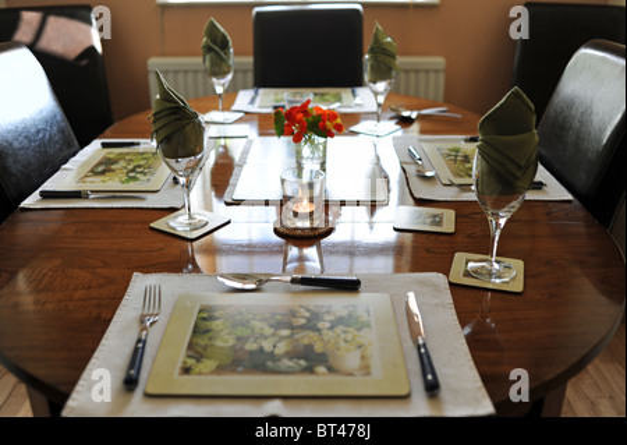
Work out how far the green folded napkin at (510, 142) is from the camera's viewpoint.

1.30 m

How far away from the viewer does the silver knife at (84, 194) sit?

1.65 m

Depth estimate for the wine glass at (496, 214), please.

1.34 m

Range to the silver fork at (142, 335)?

1.20 m

From where the camera sits, does the surface at (446, 162) lie nearer than the surface at (321, 293)? (yes/no)

no

The surface at (202, 218) is how far from the camera?

1.55 m

What's the range from the camera to the surface at (229, 322)?

1.23 m

